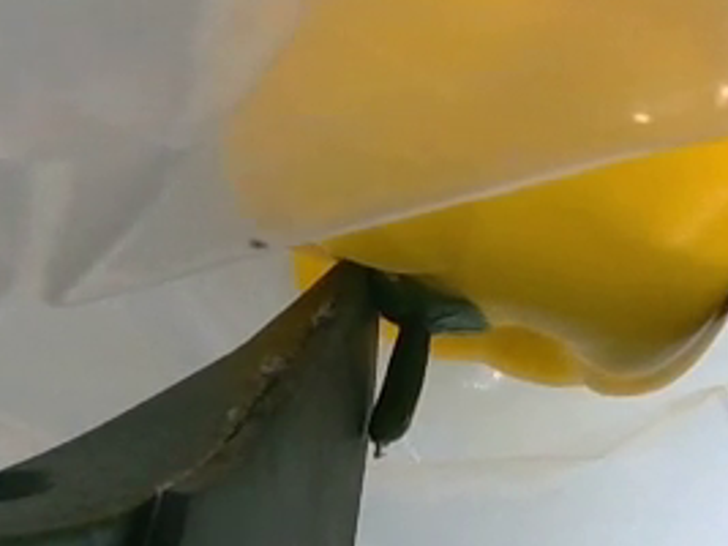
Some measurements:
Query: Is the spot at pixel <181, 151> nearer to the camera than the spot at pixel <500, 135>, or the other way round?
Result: The spot at pixel <500, 135>
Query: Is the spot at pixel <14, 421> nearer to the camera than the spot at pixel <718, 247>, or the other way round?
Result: The spot at pixel <718, 247>
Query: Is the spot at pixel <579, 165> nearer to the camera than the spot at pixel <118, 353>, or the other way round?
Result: The spot at pixel <579, 165>
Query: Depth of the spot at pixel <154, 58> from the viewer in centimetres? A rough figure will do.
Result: Roughly 18 centimeters
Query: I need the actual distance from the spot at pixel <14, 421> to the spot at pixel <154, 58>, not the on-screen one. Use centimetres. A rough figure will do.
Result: Roughly 6 centimeters
